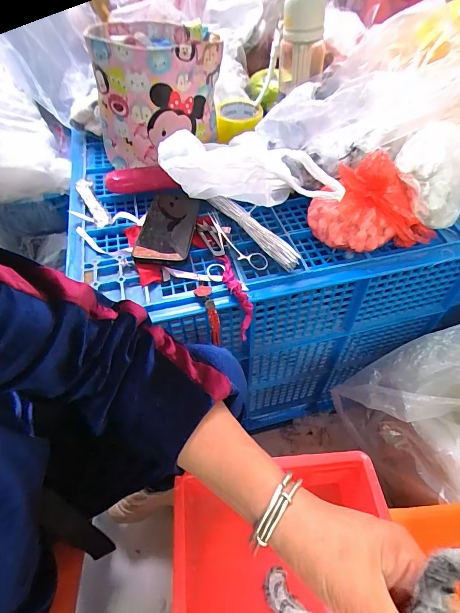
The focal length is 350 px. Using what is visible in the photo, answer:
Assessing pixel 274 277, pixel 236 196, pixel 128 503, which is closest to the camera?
pixel 274 277

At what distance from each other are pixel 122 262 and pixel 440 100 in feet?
1.545

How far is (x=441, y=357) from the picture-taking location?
52.8cm

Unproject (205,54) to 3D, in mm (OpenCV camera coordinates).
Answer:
(-39, -392, 542)

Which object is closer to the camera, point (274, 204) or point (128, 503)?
point (274, 204)

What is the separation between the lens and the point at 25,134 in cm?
79.2

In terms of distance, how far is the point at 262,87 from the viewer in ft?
2.373

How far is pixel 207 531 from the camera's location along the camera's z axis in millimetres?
456

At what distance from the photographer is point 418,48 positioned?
0.535 m

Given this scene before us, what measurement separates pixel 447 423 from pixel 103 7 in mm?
976

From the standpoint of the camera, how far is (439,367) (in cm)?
53.3

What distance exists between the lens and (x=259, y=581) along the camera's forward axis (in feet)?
1.391

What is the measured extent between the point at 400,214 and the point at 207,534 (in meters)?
0.500

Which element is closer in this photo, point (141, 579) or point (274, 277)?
point (274, 277)

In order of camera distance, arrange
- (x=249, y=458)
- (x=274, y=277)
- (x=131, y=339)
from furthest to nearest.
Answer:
(x=274, y=277) → (x=131, y=339) → (x=249, y=458)

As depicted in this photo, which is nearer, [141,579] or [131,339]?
[131,339]

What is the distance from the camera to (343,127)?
0.482 meters

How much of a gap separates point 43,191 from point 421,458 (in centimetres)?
96.4

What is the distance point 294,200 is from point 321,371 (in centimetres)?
34.5

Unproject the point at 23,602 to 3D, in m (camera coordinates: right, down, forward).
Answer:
(-0.215, 0.307, 0.363)

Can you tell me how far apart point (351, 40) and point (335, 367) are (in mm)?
729

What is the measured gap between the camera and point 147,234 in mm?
728

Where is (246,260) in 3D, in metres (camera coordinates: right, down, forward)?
(0.023, -0.066, 0.501)
